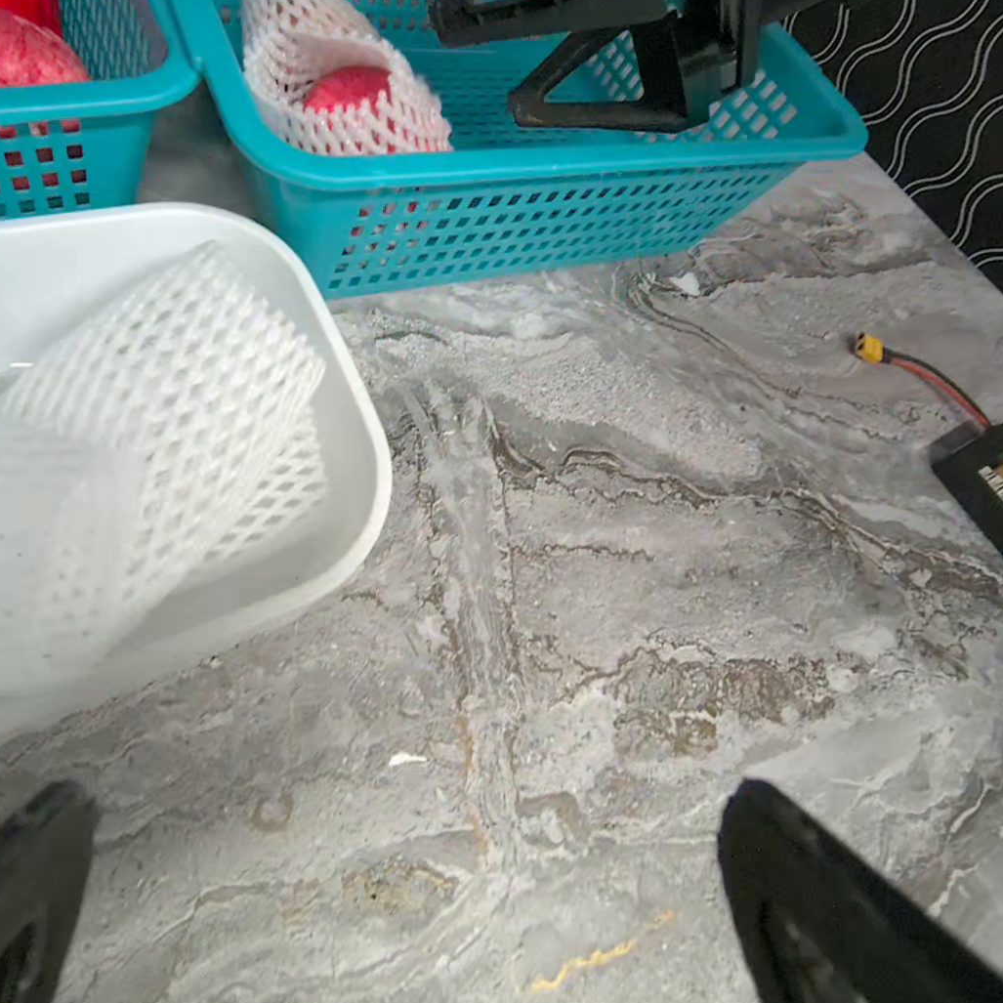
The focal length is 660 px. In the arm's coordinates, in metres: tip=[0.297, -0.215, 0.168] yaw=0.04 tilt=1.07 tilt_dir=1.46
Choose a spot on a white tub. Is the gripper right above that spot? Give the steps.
White tub: at (360, 446)
Where the gripper would land: (293, 873)
Gap right in the image ≈ 0.004 m
Gap up in the image ≈ 0.120 m
Image right, in the arm's axes = (cos(yaw), sin(yaw)) = (cos(0.04), sin(0.04)) = (0.999, 0.040)
Image up, in the arm's axes = (-sin(yaw), cos(yaw)) = (-0.040, 0.999)
Move = gap right × image right + gap up × image up = 0.004 × (0.999, 0.040) + 0.120 × (-0.040, 0.999) = (-0.001, 0.120) m
New position = tip + move = (0.297, -0.215) + (-0.001, 0.120) = (0.296, -0.095) m
Distance to move = √((-0.001)² + 0.120²) = 0.120 m
Lined up (within 0.02 m)? 0.120 ≥ 0.02, so no
